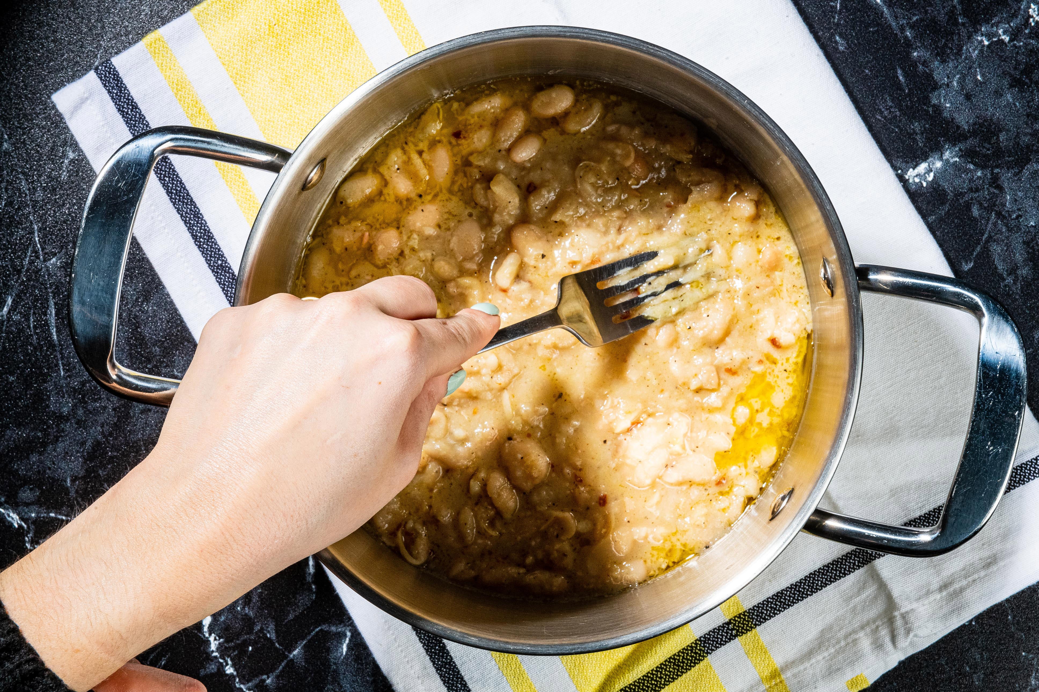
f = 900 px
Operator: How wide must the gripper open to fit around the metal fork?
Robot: Around 29 mm across.
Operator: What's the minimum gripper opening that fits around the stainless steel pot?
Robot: Approximately 235 mm.
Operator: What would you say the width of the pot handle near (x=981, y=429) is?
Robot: Just about 99 mm.
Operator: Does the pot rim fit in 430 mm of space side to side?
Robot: Yes
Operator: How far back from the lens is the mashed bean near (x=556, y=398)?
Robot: Approximately 375 mm.
